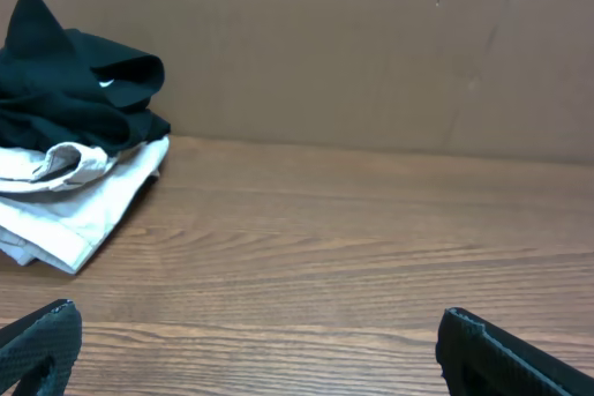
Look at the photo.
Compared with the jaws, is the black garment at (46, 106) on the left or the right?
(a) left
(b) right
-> a
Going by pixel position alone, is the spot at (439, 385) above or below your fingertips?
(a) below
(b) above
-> a
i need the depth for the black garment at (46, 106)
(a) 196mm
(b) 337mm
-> b
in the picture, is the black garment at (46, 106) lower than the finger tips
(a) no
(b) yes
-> a
